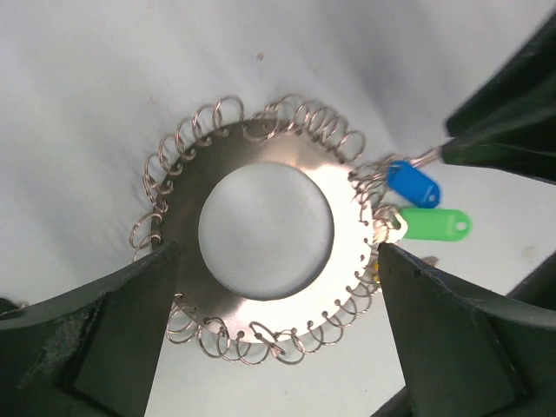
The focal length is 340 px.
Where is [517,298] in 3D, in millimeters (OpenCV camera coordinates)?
(199, 73, 282)

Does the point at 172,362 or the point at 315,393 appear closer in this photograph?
the point at 172,362

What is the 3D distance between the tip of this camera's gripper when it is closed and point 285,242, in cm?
6.9

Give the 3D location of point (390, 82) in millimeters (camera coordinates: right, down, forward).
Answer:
(76, -89, 234)

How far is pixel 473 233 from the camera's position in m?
0.257

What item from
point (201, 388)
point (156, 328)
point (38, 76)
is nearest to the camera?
point (156, 328)

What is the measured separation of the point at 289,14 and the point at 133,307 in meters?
0.197

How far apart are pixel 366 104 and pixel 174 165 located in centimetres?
13.2

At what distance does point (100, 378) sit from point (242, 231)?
131 millimetres

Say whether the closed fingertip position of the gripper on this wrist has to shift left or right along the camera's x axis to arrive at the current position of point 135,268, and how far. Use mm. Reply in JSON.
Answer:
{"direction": "left", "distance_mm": 46}

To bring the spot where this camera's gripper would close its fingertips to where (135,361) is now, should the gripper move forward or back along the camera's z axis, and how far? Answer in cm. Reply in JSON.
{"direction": "back", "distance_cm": 4.5}

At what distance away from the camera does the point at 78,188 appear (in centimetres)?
18.6

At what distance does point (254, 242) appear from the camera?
0.213m

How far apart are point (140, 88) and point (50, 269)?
112 millimetres

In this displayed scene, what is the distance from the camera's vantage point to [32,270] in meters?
0.182

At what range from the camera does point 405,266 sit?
119 millimetres

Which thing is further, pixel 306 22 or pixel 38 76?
pixel 306 22

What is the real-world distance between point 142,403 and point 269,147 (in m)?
0.150

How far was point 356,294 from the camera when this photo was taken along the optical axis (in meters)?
0.228

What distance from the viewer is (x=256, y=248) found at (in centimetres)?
21.3

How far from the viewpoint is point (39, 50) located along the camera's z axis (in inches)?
7.06

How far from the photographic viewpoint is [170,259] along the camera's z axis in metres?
0.137

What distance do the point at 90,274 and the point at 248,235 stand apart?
0.302 ft

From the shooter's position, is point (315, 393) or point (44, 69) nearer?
point (44, 69)

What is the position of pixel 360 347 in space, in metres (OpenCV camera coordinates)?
(0.055, 0.095, 0.235)

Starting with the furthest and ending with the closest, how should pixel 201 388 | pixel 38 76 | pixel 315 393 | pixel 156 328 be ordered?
pixel 315 393 > pixel 201 388 > pixel 38 76 > pixel 156 328

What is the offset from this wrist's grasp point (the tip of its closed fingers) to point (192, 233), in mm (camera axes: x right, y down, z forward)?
(-51, -4, 53)
